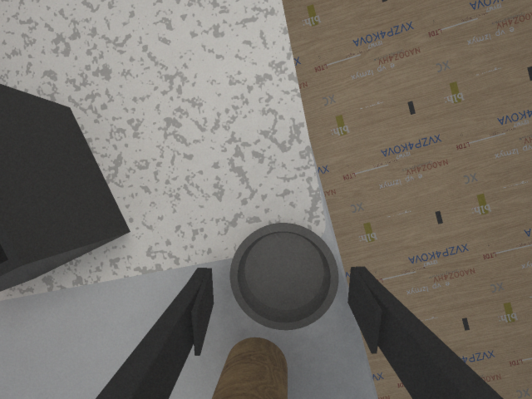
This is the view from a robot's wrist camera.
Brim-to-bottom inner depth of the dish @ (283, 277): 0.5in
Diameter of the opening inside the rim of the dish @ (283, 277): 2.3in
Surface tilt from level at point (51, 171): 90°
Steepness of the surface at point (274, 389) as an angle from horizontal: 90°
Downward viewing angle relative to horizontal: 84°
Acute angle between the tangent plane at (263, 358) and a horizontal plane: 89°
